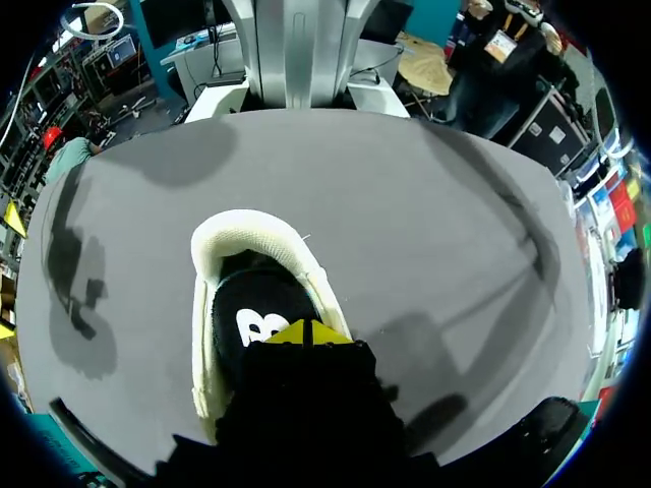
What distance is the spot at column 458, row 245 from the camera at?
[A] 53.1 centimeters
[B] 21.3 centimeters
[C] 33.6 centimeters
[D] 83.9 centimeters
B
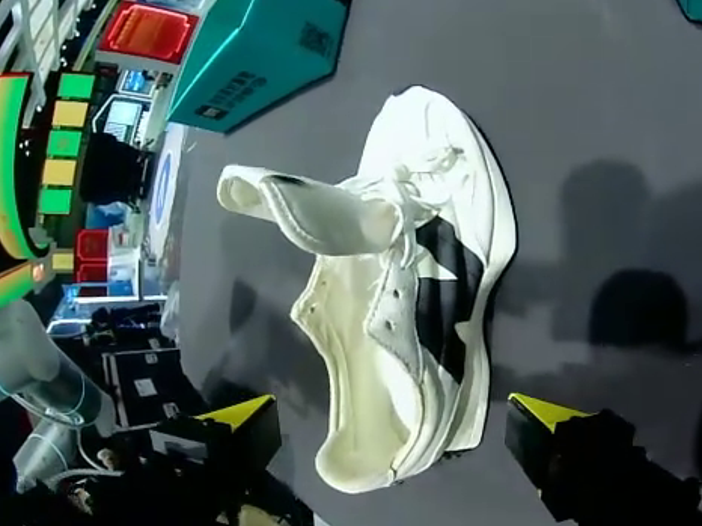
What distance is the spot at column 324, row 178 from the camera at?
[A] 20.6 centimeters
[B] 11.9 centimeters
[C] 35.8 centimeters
C
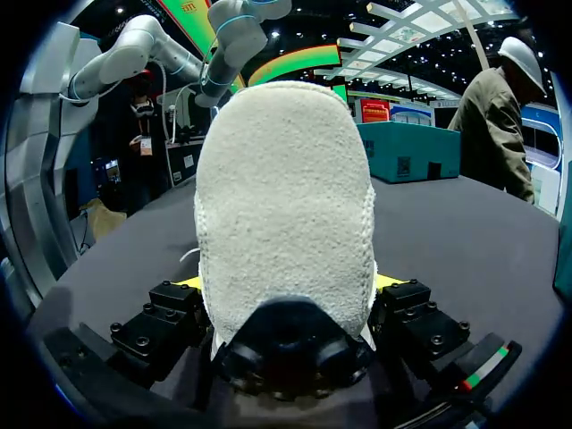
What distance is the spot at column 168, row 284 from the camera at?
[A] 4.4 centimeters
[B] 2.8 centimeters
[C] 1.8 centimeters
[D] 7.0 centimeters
D
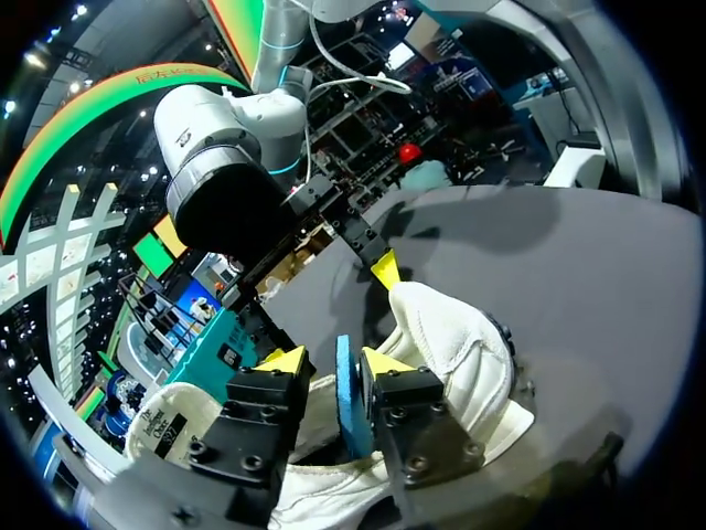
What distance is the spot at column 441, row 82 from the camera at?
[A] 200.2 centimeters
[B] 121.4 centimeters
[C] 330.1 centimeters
C
